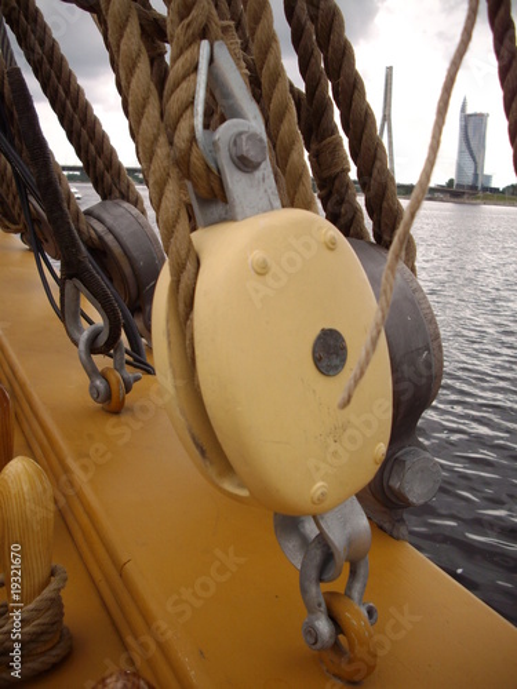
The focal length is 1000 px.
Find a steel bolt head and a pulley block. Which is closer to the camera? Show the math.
Steel bolt head: at (414, 477), depth ~ 76.6 cm
Pulley block: at (277, 364), depth ~ 57.9 cm
Comparison: 57.9 < 76.6
Closer to the camera: pulley block
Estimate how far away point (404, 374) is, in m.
0.75
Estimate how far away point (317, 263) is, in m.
0.60
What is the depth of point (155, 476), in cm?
91.8
